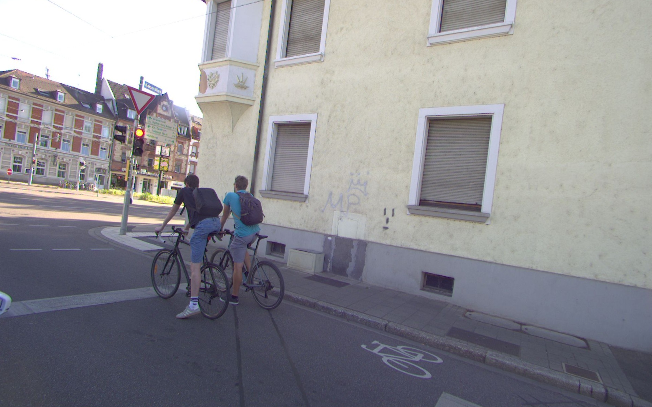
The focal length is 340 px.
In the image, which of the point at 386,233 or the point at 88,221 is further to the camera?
the point at 88,221

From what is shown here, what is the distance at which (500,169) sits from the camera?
6.03 meters

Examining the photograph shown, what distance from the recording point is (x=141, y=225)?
13124 mm

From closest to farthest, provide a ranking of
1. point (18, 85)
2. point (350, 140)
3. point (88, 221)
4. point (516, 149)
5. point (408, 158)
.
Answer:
1. point (516, 149)
2. point (408, 158)
3. point (350, 140)
4. point (88, 221)
5. point (18, 85)

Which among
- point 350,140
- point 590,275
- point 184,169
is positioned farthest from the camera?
point 184,169

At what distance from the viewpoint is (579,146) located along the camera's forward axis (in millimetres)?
5469

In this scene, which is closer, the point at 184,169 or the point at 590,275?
the point at 590,275

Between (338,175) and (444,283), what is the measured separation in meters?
4.04

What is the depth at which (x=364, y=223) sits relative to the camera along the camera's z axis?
7328 mm

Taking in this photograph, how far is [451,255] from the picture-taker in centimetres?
636

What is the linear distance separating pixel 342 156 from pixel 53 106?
5716 centimetres

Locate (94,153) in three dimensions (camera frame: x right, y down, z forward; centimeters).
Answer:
(-3599, -754, 5288)

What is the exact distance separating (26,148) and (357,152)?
2217 inches

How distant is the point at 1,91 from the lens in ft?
141

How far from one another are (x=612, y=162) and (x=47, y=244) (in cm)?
1090

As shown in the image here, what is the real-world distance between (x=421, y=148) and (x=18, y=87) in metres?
58.6

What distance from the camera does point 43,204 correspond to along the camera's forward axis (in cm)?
1624

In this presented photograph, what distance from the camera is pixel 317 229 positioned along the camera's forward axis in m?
7.96

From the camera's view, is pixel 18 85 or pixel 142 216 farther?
pixel 18 85

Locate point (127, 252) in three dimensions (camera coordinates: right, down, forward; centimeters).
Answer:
(-471, 111, 800)

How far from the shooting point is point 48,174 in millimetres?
48134

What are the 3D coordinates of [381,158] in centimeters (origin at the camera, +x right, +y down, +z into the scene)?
(119, -93, 722)

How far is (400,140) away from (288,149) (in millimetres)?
3047
